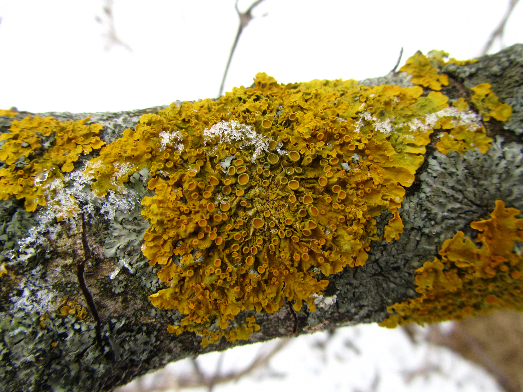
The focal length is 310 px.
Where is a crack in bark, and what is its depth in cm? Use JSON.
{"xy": [82, 281], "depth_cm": 5.3}
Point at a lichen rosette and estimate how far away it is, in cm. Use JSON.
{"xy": [270, 189], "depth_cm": 5.6}
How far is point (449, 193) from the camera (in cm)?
5.6
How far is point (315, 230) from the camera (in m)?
0.055
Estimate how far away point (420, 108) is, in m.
0.060
